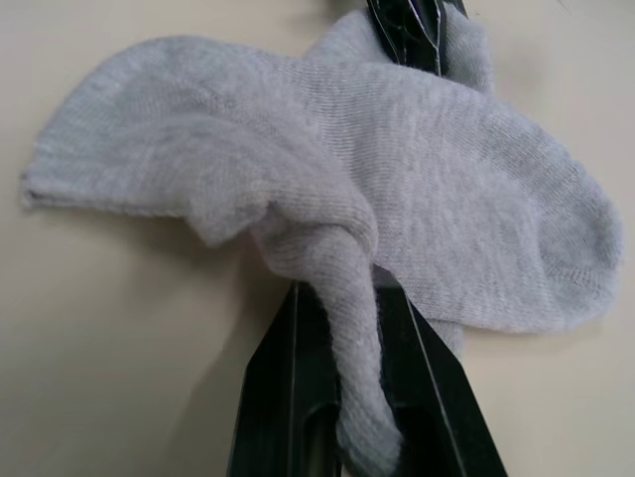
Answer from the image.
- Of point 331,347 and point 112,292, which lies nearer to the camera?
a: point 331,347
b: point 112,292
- a
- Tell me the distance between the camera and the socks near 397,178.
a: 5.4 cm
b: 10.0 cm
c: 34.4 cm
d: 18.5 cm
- b
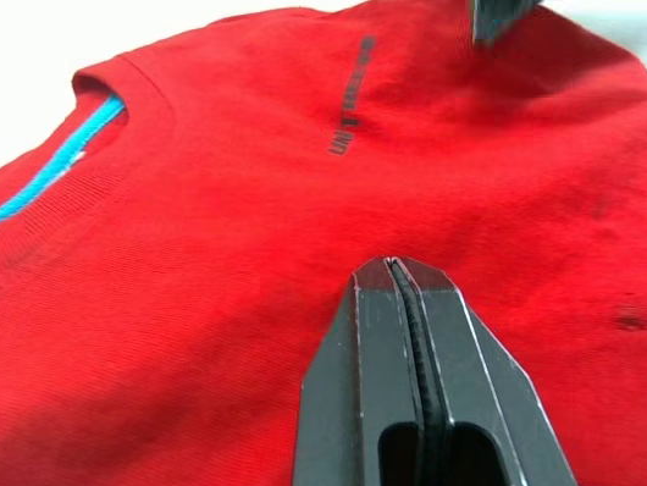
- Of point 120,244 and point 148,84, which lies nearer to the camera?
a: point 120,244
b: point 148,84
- a
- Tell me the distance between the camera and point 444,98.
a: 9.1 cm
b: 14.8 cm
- b
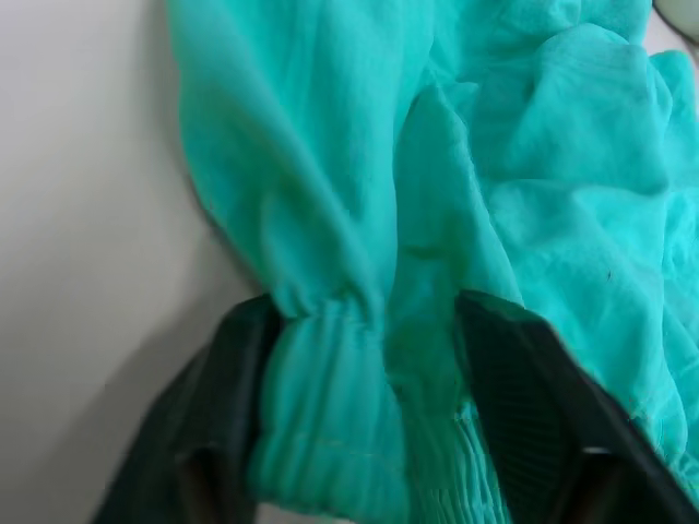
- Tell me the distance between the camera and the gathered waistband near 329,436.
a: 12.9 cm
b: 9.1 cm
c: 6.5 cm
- c
